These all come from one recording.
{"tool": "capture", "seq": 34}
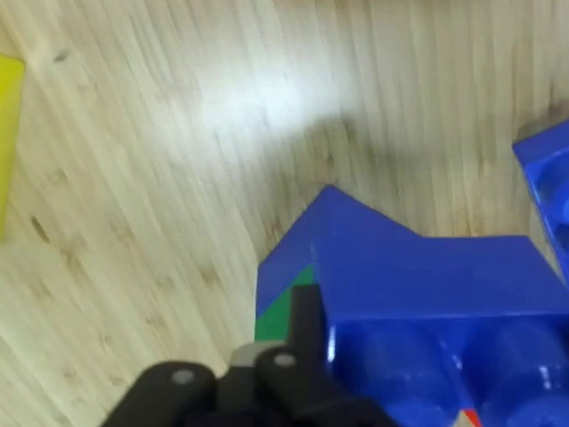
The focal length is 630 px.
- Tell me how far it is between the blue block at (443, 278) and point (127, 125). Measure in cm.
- roughly 18 cm
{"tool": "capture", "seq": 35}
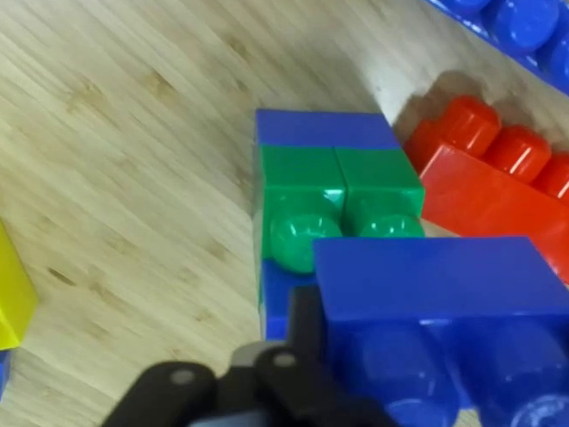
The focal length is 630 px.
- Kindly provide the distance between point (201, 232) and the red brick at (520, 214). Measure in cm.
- roughly 17 cm
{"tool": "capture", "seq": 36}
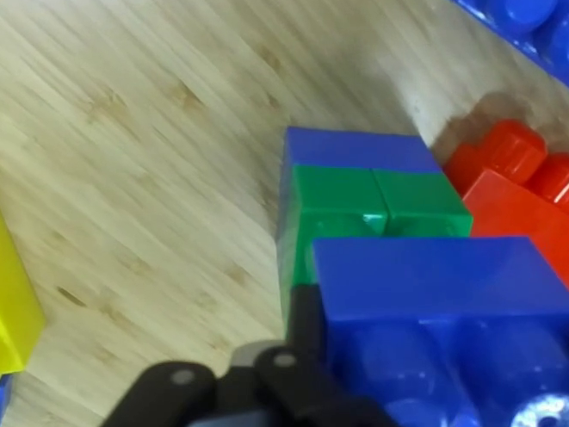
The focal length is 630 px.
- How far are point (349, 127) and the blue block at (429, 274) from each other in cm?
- roughly 14 cm
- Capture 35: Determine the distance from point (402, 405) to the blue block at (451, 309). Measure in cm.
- roughly 3 cm
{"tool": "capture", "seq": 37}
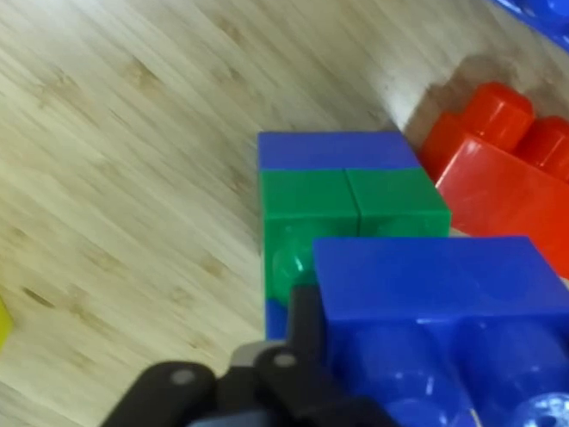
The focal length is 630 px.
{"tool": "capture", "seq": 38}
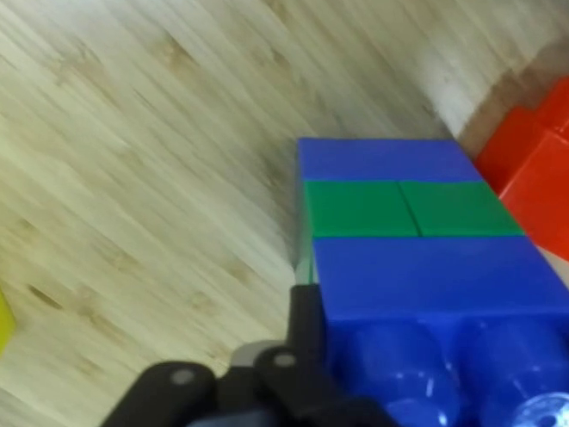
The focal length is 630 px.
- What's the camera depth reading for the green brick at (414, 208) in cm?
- roughly 19 cm
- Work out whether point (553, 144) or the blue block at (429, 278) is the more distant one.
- point (553, 144)
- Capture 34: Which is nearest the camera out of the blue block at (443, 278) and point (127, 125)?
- the blue block at (443, 278)
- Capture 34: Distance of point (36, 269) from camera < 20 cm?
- no
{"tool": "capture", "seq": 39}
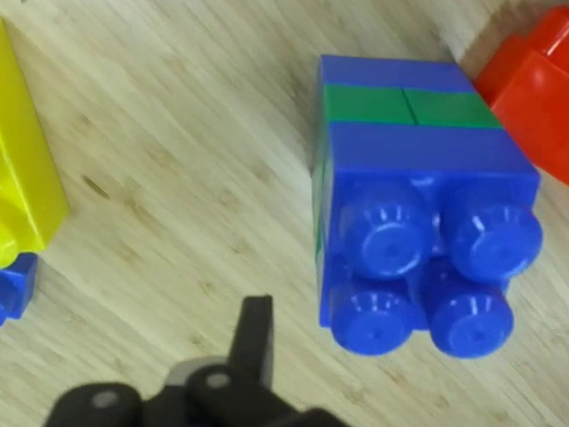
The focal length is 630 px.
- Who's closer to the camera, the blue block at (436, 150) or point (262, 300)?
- point (262, 300)
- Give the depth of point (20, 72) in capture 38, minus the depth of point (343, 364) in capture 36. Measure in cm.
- 9 cm
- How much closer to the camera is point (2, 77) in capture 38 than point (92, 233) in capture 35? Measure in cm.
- 10 cm
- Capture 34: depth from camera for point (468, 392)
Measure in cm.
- roughly 14 cm
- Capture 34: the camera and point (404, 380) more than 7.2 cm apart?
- yes
